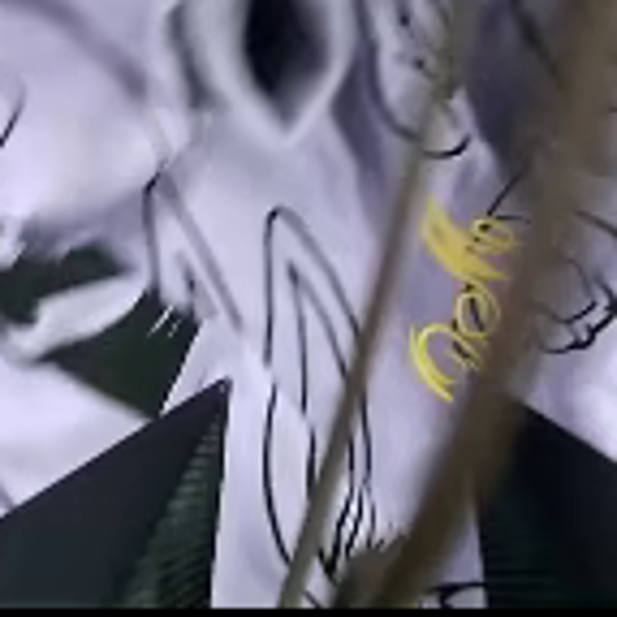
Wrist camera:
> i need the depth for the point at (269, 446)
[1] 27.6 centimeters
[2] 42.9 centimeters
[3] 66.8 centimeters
1
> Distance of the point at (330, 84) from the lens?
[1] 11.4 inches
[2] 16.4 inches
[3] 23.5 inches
1
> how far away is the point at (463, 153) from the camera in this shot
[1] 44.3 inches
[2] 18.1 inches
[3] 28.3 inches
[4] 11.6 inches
4
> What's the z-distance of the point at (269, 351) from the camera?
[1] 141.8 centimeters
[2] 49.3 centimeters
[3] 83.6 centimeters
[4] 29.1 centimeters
4
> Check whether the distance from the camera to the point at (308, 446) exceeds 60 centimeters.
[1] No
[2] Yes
1
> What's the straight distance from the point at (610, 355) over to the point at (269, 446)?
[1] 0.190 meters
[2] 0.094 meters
2
